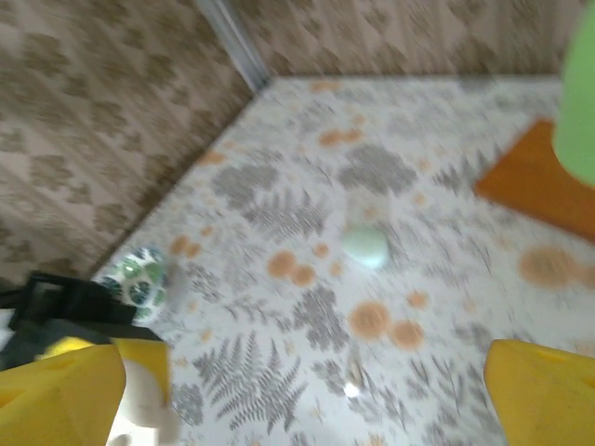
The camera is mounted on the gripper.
Compute the norm of the vector from pixel (x=339, y=268) to the green case at (x=364, y=245). Report lengths in centimeters. Tell me briefly.
=> approx 4.7cm
How far is pixel (x=229, y=113) from where the picture was taken? Report lengths in centimeters. Tell me briefly.
=> Its depth is about 86.4cm.
Can you tell me whether pixel (x=391, y=33) or the green case at (x=364, y=245) is closer to the camera? Tell me briefly.
=> The nearer one is the green case at (x=364, y=245).
What is the Euclidean distance between pixel (x=91, y=59) and pixel (x=422, y=42)? Report lengths in centimeters. Tell me briefly.
=> That's roughly 56.8cm.
I'd like to know which is nearer the camera: pixel (x=279, y=419) or pixel (x=62, y=73). Tell me briefly.
=> Pixel (x=279, y=419), it seems.
